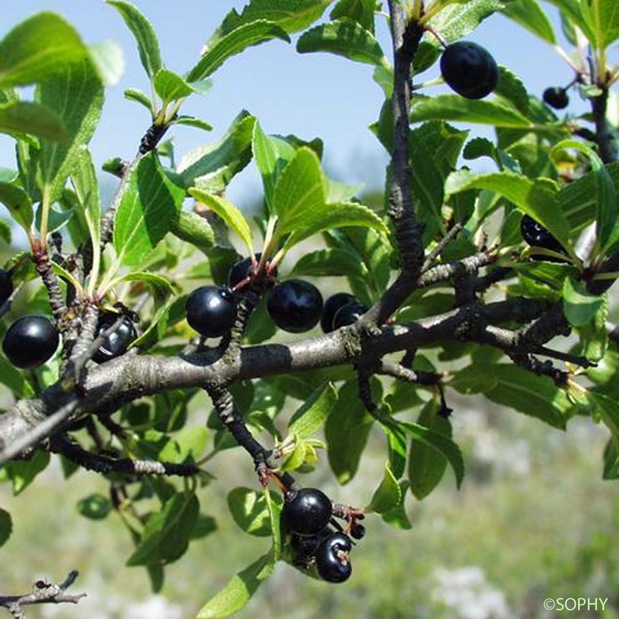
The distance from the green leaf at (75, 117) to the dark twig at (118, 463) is 5.4 centimetres.
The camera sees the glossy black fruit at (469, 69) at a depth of 17.8 centimetres.
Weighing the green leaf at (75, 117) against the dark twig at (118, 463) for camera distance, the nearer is the green leaf.
